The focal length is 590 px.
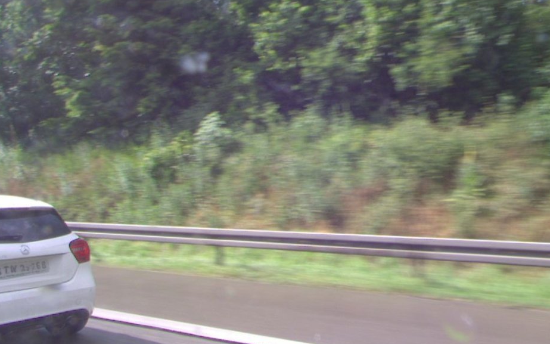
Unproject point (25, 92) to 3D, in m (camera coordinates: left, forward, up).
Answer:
(10.53, 26.26, 3.25)

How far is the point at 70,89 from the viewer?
22234 mm

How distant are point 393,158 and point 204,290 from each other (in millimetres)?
6121

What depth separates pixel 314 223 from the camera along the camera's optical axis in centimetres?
1328

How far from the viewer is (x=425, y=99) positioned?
16607 millimetres

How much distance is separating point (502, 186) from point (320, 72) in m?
6.86

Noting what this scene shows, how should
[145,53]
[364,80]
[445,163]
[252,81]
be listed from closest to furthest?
[445,163] < [364,80] < [252,81] < [145,53]

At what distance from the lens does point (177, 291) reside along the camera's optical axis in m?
8.66

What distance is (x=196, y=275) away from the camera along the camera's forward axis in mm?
10236

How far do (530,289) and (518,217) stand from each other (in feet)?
10.3

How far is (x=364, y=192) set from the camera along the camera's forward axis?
1304 cm

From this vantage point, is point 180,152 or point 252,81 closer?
point 180,152

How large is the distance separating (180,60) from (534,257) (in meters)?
15.7

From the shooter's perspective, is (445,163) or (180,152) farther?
(180,152)

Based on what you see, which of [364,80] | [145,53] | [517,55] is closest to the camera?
[517,55]

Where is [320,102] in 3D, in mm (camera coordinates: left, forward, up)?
(-1414, 17610, 2002)

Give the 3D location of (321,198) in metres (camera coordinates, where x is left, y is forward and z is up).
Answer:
(-1.07, 13.15, -0.57)

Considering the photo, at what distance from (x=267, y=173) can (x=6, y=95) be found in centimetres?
1680

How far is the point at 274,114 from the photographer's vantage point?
61.4 ft

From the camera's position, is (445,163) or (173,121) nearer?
(445,163)

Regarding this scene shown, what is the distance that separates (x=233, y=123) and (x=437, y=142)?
888 centimetres

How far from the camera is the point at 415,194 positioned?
12.5 meters

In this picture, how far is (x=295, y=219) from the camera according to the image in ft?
45.3
